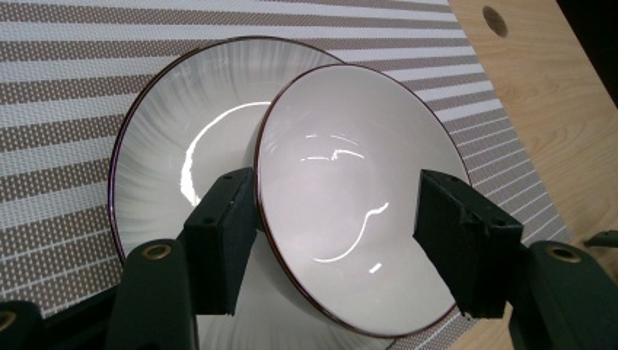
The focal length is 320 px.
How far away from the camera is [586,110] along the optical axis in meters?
0.457

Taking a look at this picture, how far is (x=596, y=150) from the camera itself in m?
0.427

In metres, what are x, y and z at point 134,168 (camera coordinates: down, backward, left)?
(-0.003, -0.139, 0.077)

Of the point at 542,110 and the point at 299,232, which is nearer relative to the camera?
the point at 299,232

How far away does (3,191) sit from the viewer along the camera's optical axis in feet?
0.438

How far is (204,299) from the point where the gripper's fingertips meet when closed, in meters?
0.057

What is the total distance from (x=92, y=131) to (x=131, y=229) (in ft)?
0.203

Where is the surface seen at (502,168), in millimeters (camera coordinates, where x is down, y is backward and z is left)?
(-7, -308, -189)

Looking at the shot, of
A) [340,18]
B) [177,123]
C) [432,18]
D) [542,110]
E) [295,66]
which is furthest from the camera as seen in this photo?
[542,110]

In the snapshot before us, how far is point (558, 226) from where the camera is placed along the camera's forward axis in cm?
32.3

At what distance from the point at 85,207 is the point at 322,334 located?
0.133m

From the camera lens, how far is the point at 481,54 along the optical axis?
0.365 meters

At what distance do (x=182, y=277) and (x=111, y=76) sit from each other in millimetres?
154

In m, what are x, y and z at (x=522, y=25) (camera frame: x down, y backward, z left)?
(-0.215, -0.450, -0.306)

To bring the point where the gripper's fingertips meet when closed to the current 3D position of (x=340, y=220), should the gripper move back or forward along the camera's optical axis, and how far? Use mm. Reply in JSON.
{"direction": "forward", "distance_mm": 78}

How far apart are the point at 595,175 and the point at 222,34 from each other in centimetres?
47.4

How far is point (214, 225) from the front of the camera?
69 millimetres

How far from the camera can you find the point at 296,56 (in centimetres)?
19.6

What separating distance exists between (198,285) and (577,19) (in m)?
0.796

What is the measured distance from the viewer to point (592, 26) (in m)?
0.583

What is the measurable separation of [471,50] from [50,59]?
381 mm

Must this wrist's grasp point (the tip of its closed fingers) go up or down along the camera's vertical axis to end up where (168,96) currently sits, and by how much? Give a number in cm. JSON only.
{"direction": "up", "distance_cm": 4.6}

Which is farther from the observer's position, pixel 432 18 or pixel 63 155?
pixel 432 18

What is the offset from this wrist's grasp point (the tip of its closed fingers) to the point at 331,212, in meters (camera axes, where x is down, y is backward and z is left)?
(0.015, -0.077, -0.004)

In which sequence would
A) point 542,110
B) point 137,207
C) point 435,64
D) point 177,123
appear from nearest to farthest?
point 137,207 → point 177,123 → point 435,64 → point 542,110

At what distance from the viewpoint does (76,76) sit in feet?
0.528

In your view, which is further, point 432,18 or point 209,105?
point 432,18
